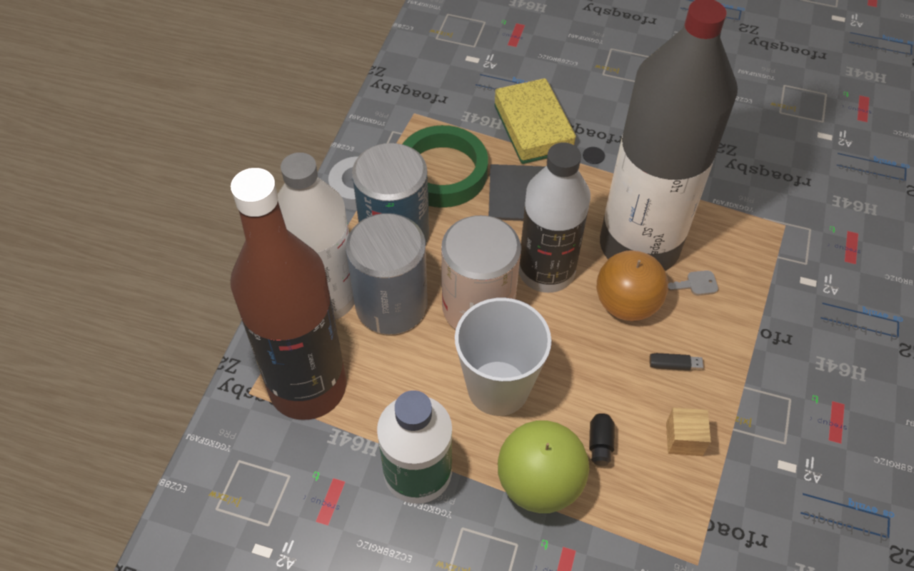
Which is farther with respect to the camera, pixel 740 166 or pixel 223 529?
pixel 740 166

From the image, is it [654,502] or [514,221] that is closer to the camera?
[654,502]

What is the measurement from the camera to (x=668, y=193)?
2.820 ft

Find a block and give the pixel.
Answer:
[687,432]

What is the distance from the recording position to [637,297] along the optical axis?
89.4cm

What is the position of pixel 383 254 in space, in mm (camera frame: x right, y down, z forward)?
(-67, -29, 851)

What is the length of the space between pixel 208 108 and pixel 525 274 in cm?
141.3

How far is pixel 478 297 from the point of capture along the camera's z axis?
0.86 metres

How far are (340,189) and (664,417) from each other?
0.42 metres

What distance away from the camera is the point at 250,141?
2.09 m

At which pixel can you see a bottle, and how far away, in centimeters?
(415,447), 75.2 centimeters

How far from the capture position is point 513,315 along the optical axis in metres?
0.85

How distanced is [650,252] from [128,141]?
59.50 inches

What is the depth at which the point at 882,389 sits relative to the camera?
2.956 feet

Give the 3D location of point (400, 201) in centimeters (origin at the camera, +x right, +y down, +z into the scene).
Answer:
(-5.5, -8.1, 89.6)

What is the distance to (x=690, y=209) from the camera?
0.90 metres

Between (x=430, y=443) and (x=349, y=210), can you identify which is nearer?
(x=430, y=443)

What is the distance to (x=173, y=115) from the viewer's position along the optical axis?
2.13m

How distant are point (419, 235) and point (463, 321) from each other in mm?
95
